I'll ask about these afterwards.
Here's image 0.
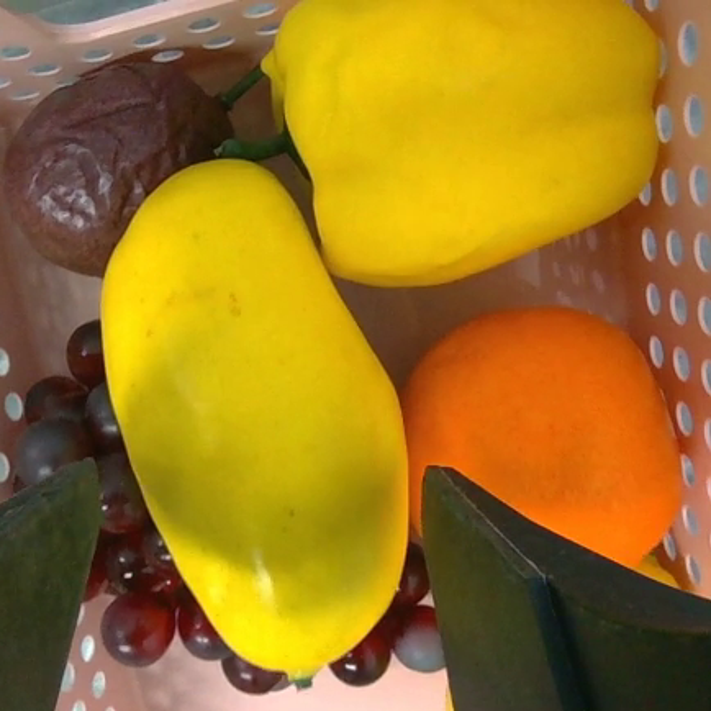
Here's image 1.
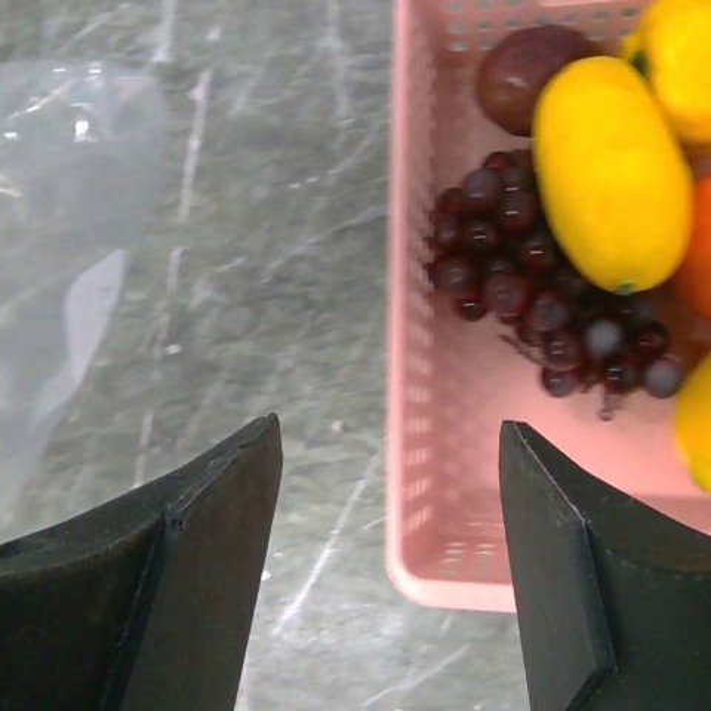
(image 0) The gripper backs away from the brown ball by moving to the right.
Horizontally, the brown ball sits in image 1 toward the right.
